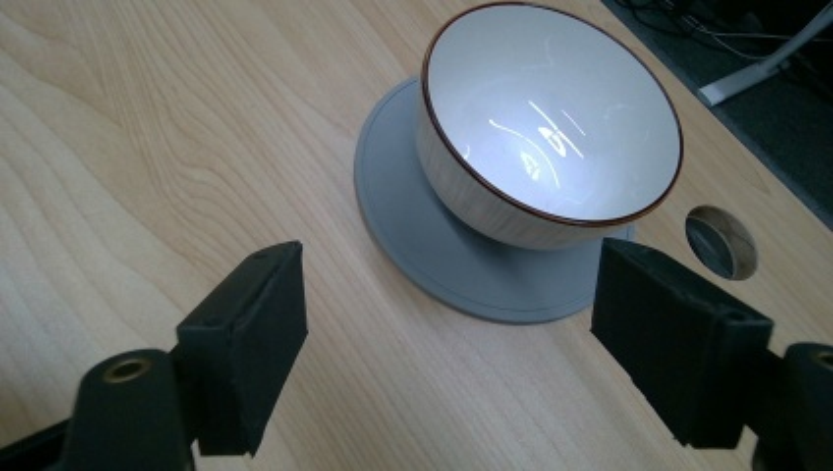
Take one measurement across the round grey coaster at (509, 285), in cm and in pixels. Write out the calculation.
Actual span ≈ 14.0 cm
Edge pixels: (362, 135), (569, 315)
Span in pixels = √((569 - 362)² + (315 - 135)²) = 274 px
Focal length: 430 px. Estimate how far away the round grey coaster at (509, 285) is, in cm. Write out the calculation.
Distance = focal length · actual span / span in pixels = 430 · 14.0 / 274 = 22.0 cm
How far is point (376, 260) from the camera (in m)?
0.204
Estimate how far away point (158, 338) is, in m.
0.169
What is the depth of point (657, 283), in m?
0.078
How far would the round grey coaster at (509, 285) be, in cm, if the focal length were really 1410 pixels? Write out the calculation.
Distance = focal length · actual span / span in pixels = 1410 · 14.0 / 274 = 72.0 cm
